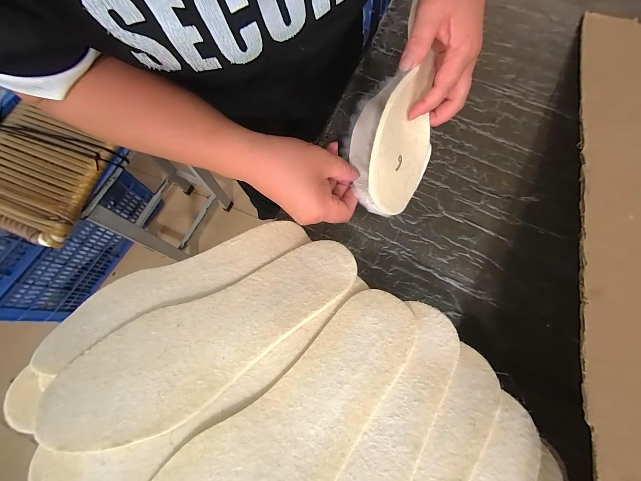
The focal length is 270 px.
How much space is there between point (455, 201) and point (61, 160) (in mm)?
753

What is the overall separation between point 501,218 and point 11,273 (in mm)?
1171

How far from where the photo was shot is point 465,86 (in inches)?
11.38

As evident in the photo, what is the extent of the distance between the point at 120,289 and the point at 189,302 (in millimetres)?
87

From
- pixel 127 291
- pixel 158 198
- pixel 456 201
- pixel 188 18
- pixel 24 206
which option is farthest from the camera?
pixel 158 198

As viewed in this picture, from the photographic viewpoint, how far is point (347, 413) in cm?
19.9

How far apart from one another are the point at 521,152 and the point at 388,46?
0.234m

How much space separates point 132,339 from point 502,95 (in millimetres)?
519

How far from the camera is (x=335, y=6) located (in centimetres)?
22.9

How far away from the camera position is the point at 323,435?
194 millimetres

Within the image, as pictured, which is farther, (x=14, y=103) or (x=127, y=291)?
(x=14, y=103)

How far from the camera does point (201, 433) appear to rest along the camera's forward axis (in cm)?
19.7

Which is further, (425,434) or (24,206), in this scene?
(24,206)

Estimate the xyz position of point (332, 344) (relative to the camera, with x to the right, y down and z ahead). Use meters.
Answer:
(0.009, 0.084, 0.221)

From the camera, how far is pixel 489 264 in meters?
0.309

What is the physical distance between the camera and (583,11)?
42.4 centimetres

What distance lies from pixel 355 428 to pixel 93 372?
21.1 centimetres

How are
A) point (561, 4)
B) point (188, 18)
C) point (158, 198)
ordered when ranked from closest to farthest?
1. point (188, 18)
2. point (561, 4)
3. point (158, 198)

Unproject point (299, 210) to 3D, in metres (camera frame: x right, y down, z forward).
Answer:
(-0.019, -0.028, 0.257)

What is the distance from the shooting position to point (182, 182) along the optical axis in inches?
44.86

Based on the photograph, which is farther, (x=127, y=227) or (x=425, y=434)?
(x=127, y=227)

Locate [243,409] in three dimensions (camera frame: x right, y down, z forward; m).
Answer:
(-0.057, 0.125, 0.203)

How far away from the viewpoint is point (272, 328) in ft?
0.748
